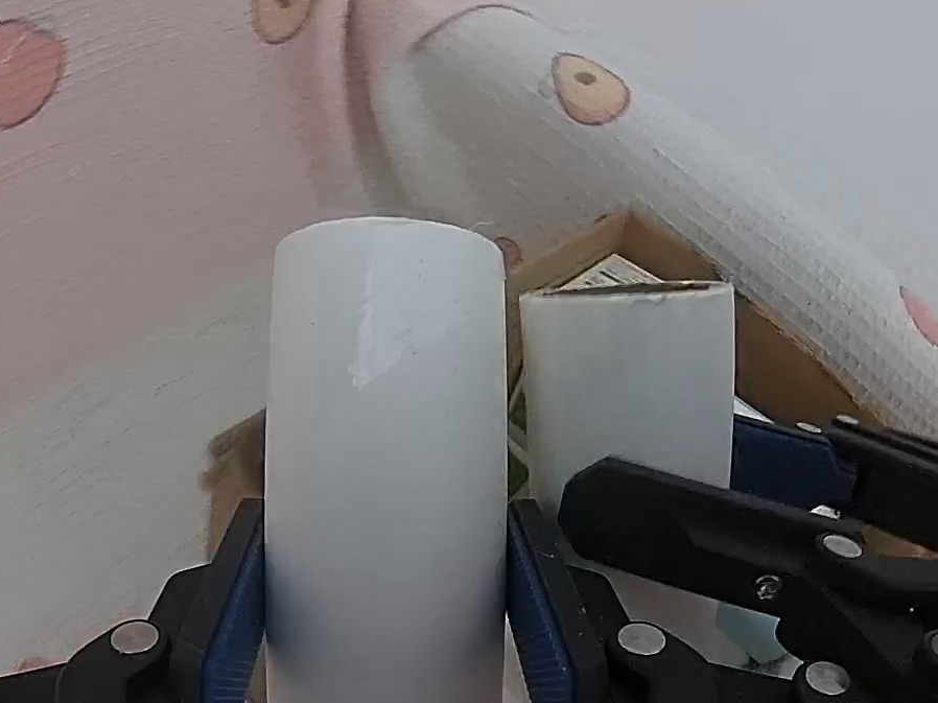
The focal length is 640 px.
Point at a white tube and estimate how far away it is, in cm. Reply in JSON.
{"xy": [384, 408], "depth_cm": 10.2}
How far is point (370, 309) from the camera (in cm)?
10.4
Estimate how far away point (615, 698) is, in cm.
7.1
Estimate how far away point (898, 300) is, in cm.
32.5
